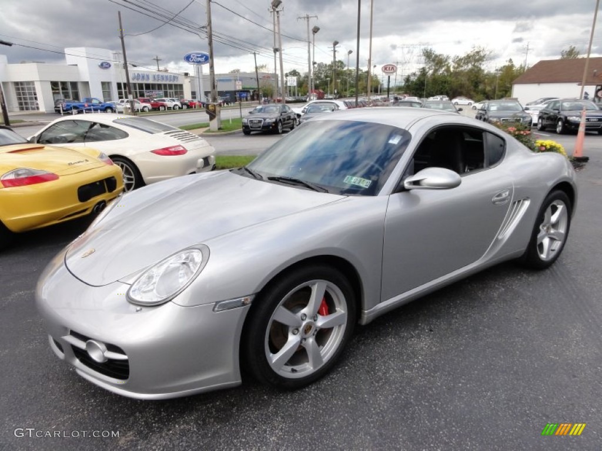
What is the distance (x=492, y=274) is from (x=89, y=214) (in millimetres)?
4279

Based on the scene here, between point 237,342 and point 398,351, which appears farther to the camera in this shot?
point 398,351

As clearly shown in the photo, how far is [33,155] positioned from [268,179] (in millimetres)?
3385

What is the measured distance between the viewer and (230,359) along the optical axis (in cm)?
194

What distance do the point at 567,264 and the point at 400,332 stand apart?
224 cm

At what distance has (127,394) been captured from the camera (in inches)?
72.9

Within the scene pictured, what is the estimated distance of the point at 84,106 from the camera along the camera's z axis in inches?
1694

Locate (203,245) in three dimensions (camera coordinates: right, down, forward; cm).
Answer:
(-46, 10, 200)

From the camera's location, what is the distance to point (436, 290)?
9.47 feet

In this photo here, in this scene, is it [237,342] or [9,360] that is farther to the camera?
[9,360]

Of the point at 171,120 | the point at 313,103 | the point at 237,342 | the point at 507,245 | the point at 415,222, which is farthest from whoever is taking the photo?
the point at 171,120

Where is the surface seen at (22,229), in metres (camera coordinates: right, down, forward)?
(-2.84, 0.04, 4.26)

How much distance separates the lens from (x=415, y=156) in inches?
108

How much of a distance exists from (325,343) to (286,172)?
1.19m

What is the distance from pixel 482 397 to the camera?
2223 mm

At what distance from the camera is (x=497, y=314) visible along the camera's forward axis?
3.08 meters

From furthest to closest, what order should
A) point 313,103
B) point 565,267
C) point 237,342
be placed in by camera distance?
point 313,103 → point 565,267 → point 237,342

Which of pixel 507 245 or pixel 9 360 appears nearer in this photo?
pixel 9 360

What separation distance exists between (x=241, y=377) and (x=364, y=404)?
0.66 m

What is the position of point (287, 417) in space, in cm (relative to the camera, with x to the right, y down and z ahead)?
(-7, 96, 209)

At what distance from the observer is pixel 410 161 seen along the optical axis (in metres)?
2.62

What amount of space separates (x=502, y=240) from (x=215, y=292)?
7.75 feet

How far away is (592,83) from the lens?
50969 mm
